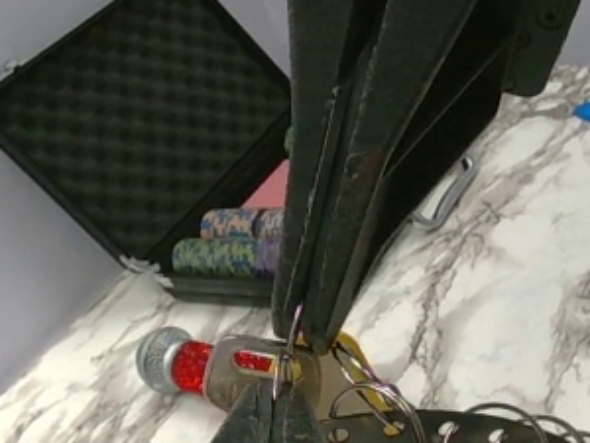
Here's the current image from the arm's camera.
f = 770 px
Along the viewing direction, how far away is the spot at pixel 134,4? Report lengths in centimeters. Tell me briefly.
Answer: The camera sees the spot at pixel 134,4 at a depth of 80.8 centimeters.
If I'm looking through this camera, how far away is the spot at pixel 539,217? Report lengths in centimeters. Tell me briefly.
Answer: The spot at pixel 539,217 sits 59.1 centimeters from the camera.
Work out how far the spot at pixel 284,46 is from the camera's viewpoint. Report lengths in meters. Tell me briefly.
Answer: The distance between the lens and the spot at pixel 284,46 is 1.030 meters.
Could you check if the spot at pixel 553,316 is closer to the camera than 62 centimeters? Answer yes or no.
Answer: yes
